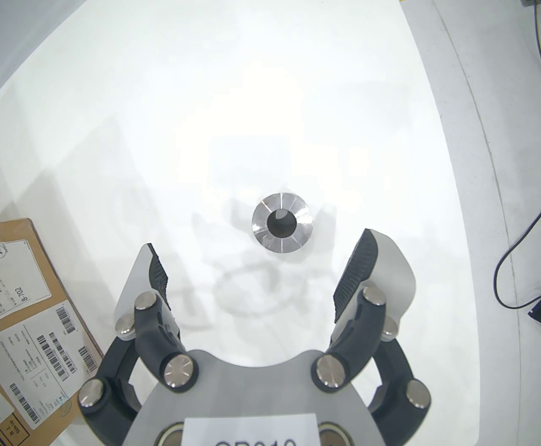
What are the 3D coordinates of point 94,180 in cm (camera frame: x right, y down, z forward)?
(-17.2, -4.1, 19.8)

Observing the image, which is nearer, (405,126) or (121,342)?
(121,342)

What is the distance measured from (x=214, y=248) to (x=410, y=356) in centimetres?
20.7

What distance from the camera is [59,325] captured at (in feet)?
0.73

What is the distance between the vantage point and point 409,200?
0.512 ft

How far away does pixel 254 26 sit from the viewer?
0.484ft

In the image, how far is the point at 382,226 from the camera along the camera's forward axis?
0.536 ft

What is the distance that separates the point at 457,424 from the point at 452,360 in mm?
89

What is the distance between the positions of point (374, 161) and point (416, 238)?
7.1 cm

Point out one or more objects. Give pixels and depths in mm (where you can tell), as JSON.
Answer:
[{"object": "white table", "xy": [254, 106], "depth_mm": 160}, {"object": "short hollow metal sleeve", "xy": [281, 221], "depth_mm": 128}, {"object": "black cable", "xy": [499, 265]}]

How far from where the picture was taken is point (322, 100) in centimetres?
15.1

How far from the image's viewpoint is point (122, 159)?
18.8 centimetres

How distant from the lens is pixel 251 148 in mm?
167

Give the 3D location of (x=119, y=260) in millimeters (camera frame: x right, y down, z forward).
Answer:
(-155, 42, 213)

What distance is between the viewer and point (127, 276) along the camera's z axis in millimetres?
215

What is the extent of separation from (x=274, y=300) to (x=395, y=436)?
143 mm

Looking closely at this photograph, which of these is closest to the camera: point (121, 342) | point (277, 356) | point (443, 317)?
point (121, 342)

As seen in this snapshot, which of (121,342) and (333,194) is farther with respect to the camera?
(333,194)
